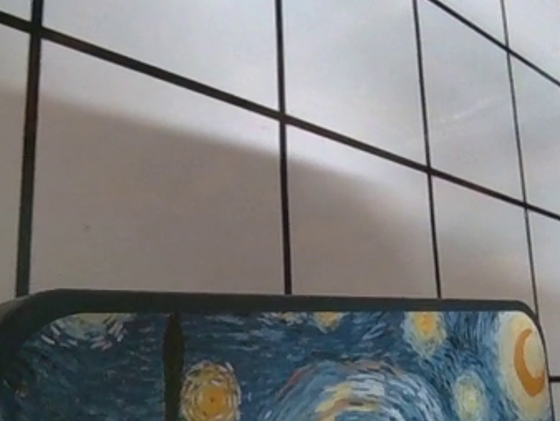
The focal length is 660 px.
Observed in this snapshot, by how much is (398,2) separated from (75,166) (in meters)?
0.209

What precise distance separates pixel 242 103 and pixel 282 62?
32 mm

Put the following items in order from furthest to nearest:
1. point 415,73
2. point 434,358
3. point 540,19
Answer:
point 540,19 > point 415,73 > point 434,358

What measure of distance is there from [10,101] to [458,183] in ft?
0.761

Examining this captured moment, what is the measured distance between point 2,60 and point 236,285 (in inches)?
3.93

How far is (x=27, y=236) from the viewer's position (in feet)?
0.566

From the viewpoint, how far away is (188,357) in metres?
0.110

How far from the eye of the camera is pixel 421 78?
336 mm

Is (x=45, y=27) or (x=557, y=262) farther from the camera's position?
(x=557, y=262)

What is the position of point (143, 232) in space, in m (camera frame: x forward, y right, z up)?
(0.199, -0.042, -0.007)

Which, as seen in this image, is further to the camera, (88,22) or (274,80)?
(274,80)

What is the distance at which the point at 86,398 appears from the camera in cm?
9.5

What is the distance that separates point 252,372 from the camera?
119 mm

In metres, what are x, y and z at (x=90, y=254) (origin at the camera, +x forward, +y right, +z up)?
(0.185, -0.054, -0.013)

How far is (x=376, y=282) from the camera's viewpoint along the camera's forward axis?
0.276 metres

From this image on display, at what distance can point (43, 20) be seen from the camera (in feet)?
0.626

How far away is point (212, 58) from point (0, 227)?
0.102 meters

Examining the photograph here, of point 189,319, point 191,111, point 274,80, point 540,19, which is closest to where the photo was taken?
point 189,319

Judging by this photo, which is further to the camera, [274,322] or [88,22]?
[88,22]

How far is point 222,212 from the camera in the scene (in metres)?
0.224

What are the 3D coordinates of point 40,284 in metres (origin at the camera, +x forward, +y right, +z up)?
(0.172, -0.064, -0.020)

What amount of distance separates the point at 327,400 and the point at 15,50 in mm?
128

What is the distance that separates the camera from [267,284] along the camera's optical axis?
0.231 meters
